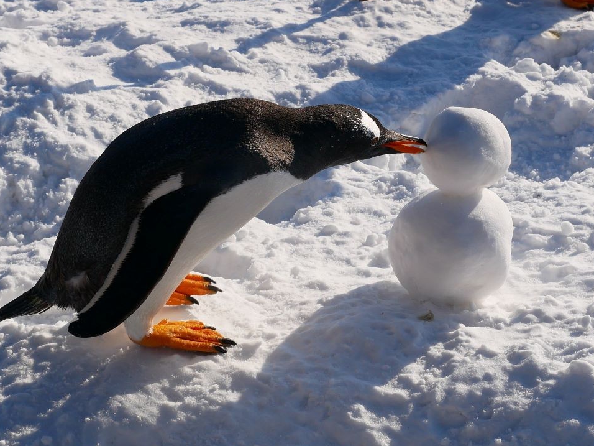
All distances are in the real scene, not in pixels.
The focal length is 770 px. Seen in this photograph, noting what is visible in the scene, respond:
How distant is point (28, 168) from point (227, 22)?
1787mm

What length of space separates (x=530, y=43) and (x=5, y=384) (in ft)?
11.7

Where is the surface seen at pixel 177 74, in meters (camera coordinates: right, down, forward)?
(-0.66, -0.81, 4.21)

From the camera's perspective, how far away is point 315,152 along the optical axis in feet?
8.27

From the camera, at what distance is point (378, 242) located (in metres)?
3.28

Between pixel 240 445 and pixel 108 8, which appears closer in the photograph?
pixel 240 445

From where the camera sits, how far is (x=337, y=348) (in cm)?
254

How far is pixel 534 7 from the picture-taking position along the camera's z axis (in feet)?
16.6

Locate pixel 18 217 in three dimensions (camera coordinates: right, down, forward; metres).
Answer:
(-1.26, -0.03, 3.49)

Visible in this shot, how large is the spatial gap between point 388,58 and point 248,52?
0.83 metres

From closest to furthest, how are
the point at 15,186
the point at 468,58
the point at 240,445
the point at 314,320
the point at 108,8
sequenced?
the point at 240,445
the point at 314,320
the point at 15,186
the point at 468,58
the point at 108,8

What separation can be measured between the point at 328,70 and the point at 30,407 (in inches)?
106

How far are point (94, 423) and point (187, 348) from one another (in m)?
0.40

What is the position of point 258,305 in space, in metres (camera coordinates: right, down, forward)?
(-0.15, 0.31, 2.94)

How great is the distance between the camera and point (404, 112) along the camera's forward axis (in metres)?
4.05

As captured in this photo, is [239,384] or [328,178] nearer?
[239,384]

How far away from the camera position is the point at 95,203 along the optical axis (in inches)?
91.9

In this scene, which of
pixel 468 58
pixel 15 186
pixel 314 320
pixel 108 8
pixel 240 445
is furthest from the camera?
pixel 108 8

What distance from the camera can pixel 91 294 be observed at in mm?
2439

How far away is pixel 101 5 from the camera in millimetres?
5315

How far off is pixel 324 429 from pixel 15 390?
3.23ft

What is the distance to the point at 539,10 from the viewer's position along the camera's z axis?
196 inches

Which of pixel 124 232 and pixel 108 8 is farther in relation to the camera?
pixel 108 8
